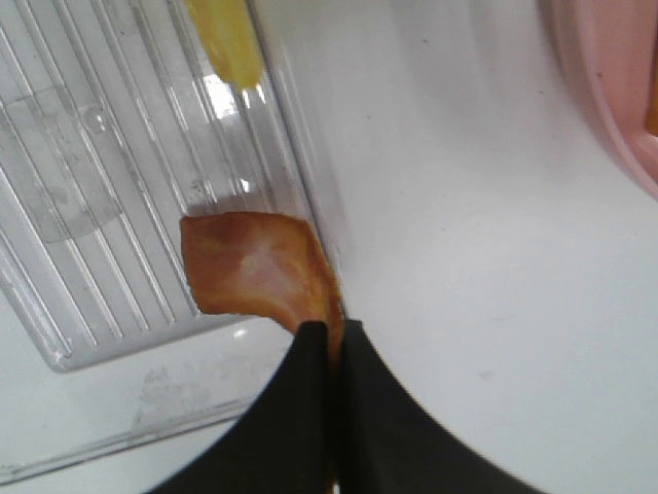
Question: Can you tell me whether the point at (557, 453) or the point at (372, 151) is closer to the camera?
Answer: the point at (372, 151)

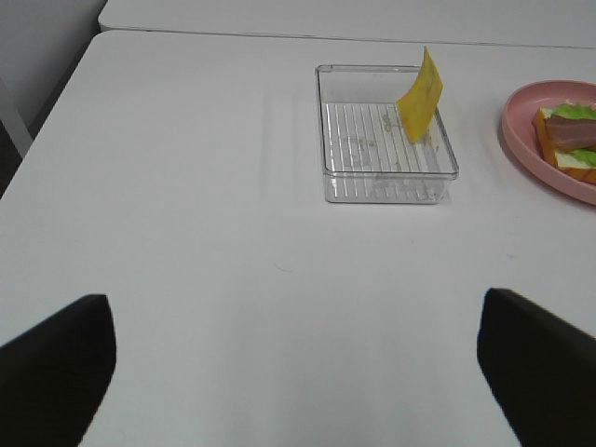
Question: Can you tell me whether the point at (334, 315) or the point at (444, 218) is closer to the camera?
Answer: the point at (334, 315)

